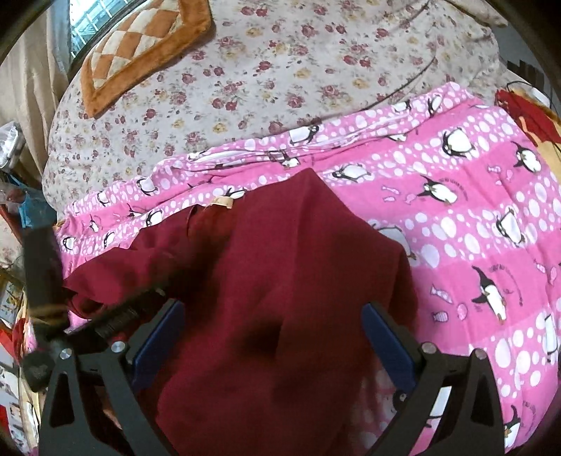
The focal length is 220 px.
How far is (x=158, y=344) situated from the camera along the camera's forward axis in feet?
0.260

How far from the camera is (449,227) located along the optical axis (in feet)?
0.526

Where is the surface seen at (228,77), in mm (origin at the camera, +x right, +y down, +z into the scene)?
(-81, -312, 321)

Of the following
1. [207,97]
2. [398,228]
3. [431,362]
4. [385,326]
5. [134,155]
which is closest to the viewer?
[431,362]

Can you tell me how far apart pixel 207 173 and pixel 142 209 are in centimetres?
19.5

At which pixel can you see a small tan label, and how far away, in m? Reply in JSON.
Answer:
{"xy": [222, 202], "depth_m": 0.311}

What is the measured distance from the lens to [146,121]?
0.360m

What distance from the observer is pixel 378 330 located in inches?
3.45

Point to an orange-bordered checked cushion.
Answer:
(140,46)

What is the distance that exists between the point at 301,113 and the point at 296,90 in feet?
0.156

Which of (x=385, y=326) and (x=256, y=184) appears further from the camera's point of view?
(x=256, y=184)

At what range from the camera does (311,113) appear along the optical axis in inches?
11.76

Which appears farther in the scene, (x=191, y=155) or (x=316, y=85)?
(x=191, y=155)

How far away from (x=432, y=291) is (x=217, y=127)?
391mm

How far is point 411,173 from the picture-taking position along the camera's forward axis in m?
0.230

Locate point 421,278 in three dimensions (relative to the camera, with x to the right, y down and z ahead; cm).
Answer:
(12.5, 3.2, 14.5)

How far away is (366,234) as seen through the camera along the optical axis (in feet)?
0.473

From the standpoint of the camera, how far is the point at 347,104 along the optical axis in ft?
0.931

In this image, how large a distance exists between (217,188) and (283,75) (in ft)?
0.779
